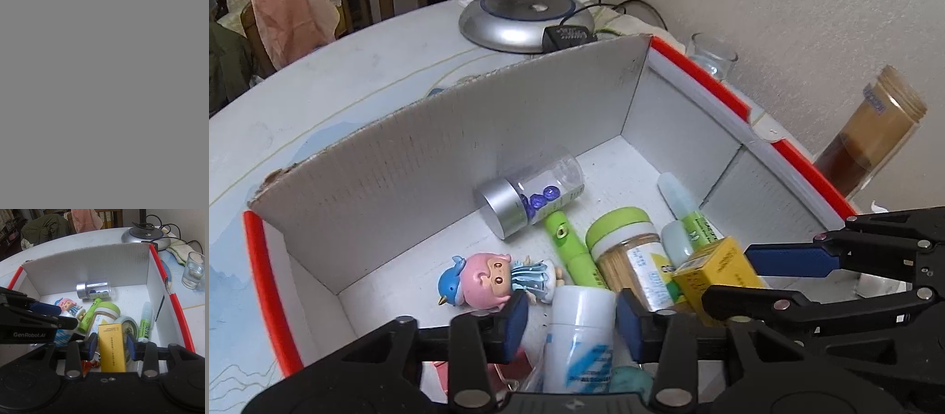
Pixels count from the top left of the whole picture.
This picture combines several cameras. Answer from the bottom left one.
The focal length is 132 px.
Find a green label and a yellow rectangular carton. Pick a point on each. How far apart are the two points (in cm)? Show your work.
Green label: at (146, 321), depth ≈ 22.8 cm
Yellow rectangular carton: at (112, 347), depth ≈ 13.8 cm
Gap in the image plane ≈ 6.3 cm
Depth gap = 22.8 − 13.8 = 9.0 cm
Total distance = √(gap in the image plane² + depth gap²) = √(6.3² + 9.0²) = 11.0 cm
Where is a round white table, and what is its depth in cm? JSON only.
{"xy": [89, 238], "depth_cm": 47.3}
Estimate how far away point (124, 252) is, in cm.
23.0
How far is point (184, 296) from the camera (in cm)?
27.0
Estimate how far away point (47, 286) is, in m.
0.286
